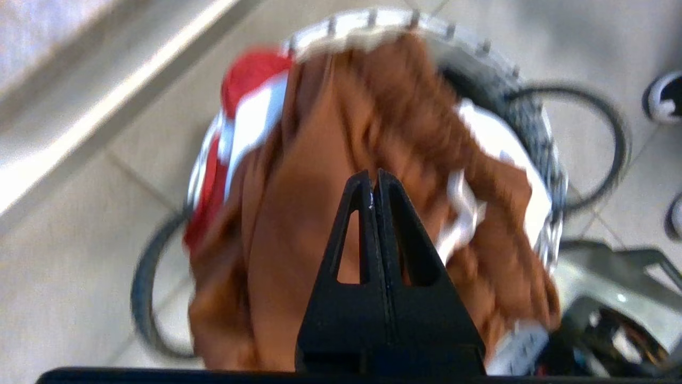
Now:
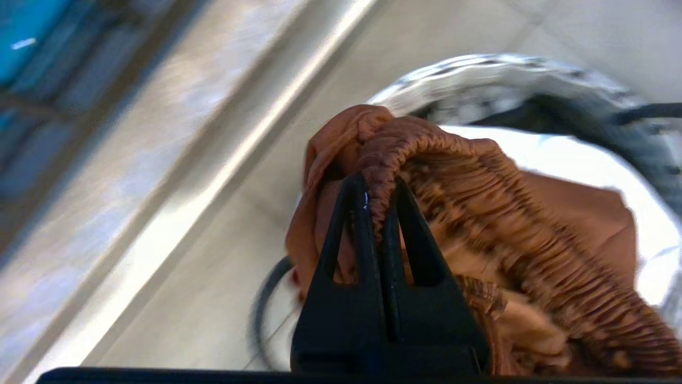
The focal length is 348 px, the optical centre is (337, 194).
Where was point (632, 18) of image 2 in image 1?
[495, 36]
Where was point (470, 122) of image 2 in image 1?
hidden
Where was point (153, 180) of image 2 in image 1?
out of view
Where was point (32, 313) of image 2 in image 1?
out of view
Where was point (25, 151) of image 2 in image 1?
out of view
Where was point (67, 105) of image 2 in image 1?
out of view
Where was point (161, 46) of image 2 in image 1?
out of view
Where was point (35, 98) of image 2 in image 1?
out of view
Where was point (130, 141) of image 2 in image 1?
out of view
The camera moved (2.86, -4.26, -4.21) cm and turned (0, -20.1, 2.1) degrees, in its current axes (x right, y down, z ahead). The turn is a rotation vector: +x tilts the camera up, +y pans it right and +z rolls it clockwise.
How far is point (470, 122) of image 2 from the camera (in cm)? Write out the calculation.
Match in image 1: hidden, so can't triangulate
Depth by eye ≈ 40.5 cm
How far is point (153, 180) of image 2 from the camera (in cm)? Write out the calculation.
Match in image 1: out of view, so can't triangulate
Depth by eye ≈ 44.6 cm
